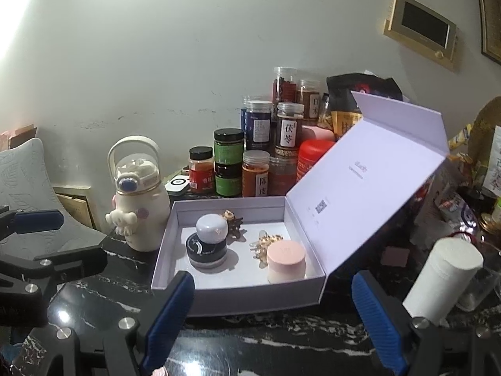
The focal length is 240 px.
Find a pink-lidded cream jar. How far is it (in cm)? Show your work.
Pixel: (285, 255)
Endpoints: (267, 261), (305, 260)
Apparent size = √((305 - 267)² + (261 - 260)²) = 38 px
Actual size ≈ 4.8 cm
Distance from the camera = focal length × actual size / apparent size = 240 × 4.8 / 38 = 30.3 cm
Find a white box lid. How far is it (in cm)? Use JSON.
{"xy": [361, 183], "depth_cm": 33.7}
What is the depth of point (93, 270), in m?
0.118
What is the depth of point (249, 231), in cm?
46.6
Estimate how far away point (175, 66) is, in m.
0.580
